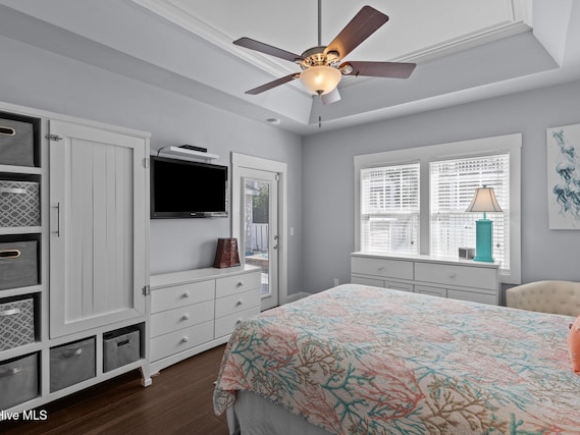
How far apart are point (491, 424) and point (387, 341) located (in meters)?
0.60

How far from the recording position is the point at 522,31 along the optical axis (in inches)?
114

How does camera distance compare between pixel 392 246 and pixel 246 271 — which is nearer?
pixel 246 271

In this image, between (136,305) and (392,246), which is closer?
(136,305)

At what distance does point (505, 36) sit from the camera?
2.97 meters

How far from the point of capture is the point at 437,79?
3.42 metres

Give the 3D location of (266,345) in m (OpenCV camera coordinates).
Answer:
(-0.13, 0.71, 1.82)

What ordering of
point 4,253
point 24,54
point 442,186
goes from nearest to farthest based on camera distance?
point 4,253, point 24,54, point 442,186

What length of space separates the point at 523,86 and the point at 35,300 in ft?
14.8

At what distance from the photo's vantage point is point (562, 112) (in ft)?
10.6

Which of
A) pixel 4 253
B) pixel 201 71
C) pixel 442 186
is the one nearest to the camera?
pixel 4 253

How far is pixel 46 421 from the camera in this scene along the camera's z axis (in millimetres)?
2113

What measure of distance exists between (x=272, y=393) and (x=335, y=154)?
3662 millimetres

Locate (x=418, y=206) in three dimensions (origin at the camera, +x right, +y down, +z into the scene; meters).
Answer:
(1.59, -0.14, 4.14)

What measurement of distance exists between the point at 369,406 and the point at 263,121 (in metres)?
3.70

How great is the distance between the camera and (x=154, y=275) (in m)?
3.17

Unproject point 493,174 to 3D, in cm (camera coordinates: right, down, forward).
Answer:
(219, -46, 361)

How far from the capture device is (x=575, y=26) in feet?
7.60

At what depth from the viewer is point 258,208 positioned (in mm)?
4446

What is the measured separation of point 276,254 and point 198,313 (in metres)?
1.82

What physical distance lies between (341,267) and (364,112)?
212 cm

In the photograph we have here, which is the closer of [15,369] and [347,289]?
[15,369]

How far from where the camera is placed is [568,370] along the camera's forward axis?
1437 mm
